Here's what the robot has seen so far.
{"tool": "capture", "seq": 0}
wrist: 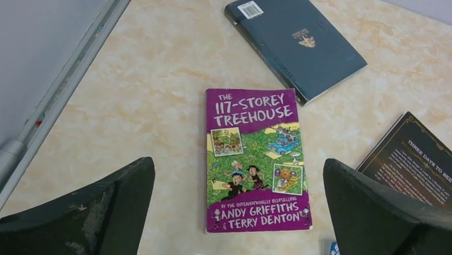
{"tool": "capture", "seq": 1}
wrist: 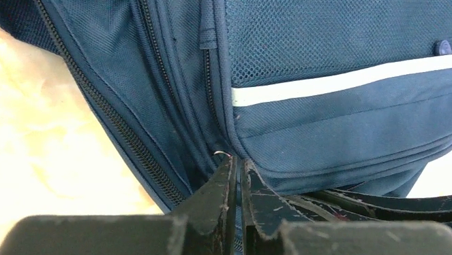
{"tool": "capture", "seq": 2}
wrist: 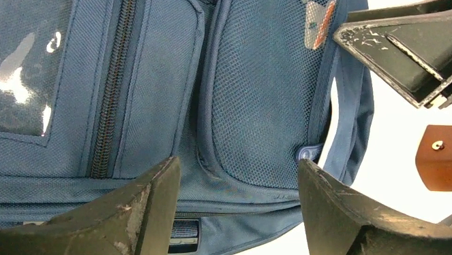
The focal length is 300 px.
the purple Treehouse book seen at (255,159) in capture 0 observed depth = 38 centimeters
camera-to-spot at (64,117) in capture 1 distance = 16 centimeters
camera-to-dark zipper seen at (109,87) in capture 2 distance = 15 centimeters
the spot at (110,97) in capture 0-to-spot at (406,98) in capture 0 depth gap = 8 centimeters
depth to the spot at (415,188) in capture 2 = 51 centimeters
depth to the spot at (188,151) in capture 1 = 16 centimeters
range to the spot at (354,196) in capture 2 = 9 centimeters
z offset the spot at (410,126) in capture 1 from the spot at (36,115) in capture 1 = 4 centimeters
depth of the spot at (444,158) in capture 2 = 49 centimeters
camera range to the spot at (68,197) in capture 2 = 16 centimeters
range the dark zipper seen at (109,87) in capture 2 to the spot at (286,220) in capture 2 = 20 centimeters
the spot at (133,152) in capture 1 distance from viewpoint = 15 centimeters
